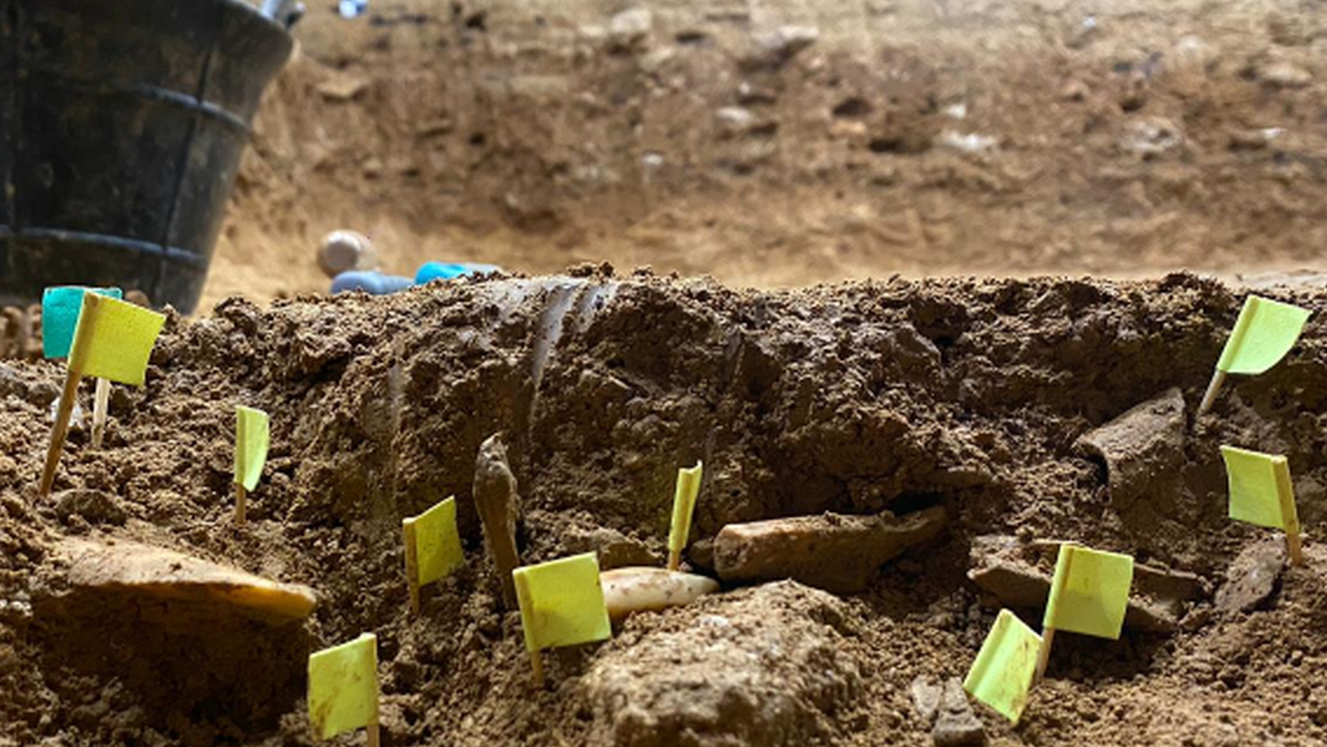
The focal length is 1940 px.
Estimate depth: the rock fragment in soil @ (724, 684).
0.309 m.
